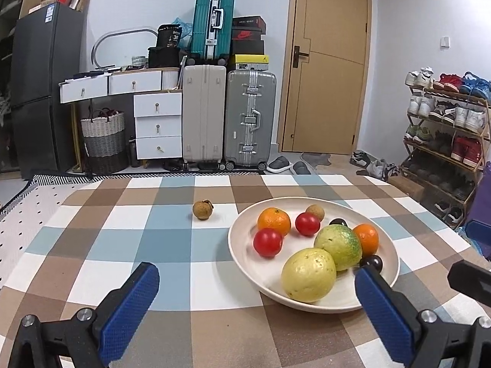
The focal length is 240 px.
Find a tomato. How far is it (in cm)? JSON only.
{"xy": [267, 242], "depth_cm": 24.3}
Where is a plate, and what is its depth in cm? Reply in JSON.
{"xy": [263, 271], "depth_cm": 23.4}
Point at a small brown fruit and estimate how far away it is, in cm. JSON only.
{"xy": [202, 208], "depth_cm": 30.7}
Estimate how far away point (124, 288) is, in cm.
8.0
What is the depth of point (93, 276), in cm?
19.6
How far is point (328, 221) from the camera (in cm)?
32.5
